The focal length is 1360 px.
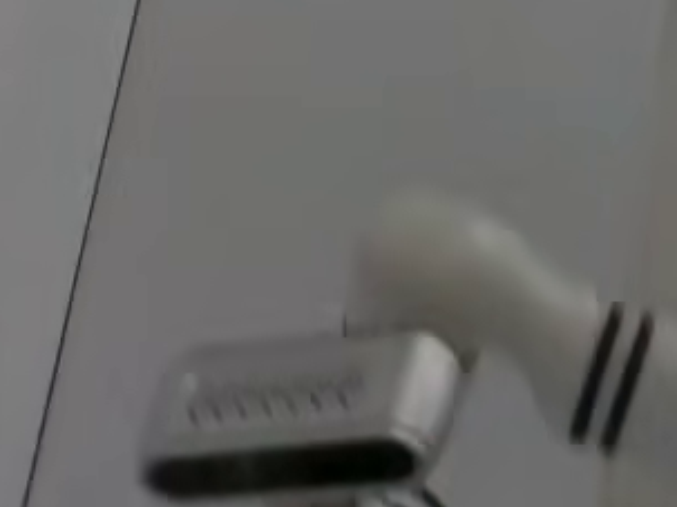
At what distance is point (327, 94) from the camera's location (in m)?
0.985

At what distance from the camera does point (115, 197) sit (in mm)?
995

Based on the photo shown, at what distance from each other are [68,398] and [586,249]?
37.6 cm

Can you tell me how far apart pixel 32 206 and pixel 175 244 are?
0.113 metres

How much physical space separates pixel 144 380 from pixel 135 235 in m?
0.107

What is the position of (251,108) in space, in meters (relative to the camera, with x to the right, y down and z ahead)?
(-0.064, -0.107, 0.993)

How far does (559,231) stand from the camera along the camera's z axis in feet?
3.055

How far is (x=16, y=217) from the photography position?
89.5cm

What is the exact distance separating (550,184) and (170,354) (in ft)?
0.952

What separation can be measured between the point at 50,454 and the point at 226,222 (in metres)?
0.205

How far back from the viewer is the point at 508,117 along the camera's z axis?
95.7 centimetres

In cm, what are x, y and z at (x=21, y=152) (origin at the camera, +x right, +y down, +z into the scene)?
(-20.9, -6.6, 89.0)

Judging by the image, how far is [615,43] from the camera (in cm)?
95.6

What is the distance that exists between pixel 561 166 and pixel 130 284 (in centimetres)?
31.7

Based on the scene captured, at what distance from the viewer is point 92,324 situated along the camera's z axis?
3.195 feet

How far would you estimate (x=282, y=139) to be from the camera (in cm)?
98.4

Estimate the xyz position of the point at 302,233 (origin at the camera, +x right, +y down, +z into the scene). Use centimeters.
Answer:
(-2.5, -1.4, 96.4)

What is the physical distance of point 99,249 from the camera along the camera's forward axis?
98.7 cm
